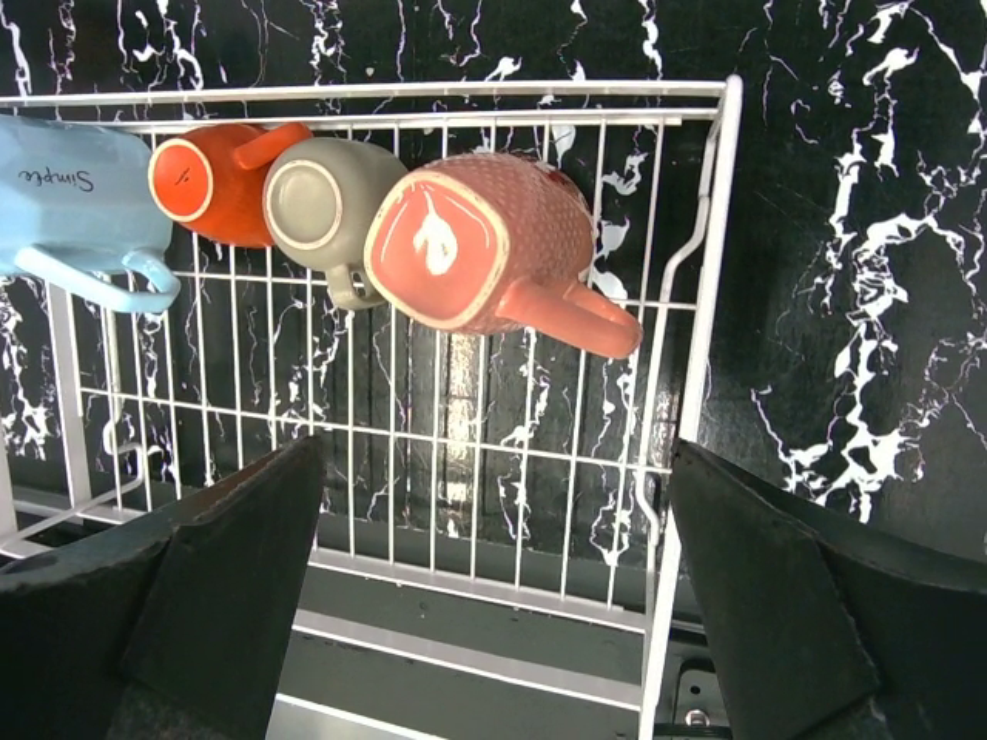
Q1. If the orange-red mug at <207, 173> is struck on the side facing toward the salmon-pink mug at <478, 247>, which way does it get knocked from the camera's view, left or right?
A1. left

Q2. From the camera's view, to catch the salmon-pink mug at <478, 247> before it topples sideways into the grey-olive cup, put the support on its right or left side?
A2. left

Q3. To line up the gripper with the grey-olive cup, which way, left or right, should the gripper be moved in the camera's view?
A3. left

